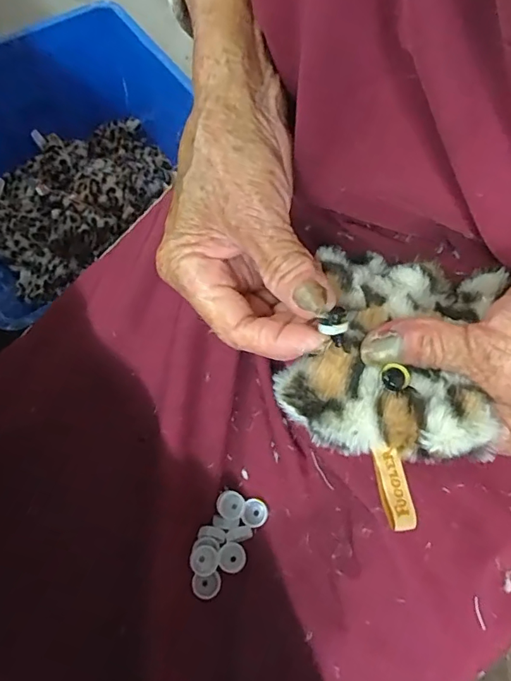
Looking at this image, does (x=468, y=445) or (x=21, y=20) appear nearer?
(x=468, y=445)

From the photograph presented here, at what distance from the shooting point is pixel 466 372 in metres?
0.188

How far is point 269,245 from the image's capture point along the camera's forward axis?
207 mm

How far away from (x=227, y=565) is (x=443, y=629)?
0.123 m

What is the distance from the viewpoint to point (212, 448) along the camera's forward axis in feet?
0.990

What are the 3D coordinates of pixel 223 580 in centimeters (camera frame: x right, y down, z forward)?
(-1.9, 14.3, 28.9)

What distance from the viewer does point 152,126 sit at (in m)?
1.153

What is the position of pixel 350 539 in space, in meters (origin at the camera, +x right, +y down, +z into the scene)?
(0.050, 0.106, 0.259)

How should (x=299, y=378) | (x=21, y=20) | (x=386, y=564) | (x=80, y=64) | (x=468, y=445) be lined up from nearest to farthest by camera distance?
(x=468, y=445), (x=299, y=378), (x=386, y=564), (x=80, y=64), (x=21, y=20)

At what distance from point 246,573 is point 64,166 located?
1.019 m

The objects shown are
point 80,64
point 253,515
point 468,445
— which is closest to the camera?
point 468,445

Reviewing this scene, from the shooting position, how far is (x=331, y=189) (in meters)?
0.226

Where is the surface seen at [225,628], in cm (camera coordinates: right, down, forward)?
(-1.7, 16.5, 27.8)

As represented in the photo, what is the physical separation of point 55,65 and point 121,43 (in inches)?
6.25

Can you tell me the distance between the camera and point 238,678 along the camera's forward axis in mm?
263

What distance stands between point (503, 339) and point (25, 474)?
272mm

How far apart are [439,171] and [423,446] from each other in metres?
0.110

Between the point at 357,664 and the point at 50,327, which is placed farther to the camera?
the point at 50,327

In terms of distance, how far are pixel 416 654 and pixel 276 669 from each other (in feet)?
0.254

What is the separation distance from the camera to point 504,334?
6.93 inches

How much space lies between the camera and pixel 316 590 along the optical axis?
264mm

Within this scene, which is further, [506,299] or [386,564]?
[386,564]

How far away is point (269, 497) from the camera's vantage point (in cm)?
30.5
